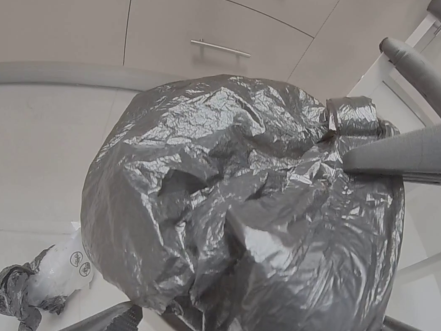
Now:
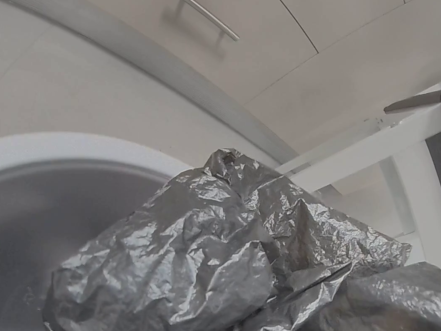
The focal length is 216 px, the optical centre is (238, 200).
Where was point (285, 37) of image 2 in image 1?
[283, 39]
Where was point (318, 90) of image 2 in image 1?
[328, 65]
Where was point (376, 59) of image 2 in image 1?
[363, 21]
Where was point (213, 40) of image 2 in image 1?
[233, 62]
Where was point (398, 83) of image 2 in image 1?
[395, 30]
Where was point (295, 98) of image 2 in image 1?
[313, 78]
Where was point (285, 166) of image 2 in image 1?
hidden
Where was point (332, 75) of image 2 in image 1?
[334, 49]
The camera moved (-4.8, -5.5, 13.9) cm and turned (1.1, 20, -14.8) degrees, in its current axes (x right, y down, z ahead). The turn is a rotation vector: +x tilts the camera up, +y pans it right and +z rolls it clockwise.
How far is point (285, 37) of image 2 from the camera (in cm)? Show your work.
In image 1: (283, 39)
Lens distortion: too large to triangulate
Depth by eye ~ 37.0 cm
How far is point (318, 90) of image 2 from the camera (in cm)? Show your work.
In image 1: (328, 65)
Lens distortion: too large to triangulate
Depth by eye ~ 49.5 cm
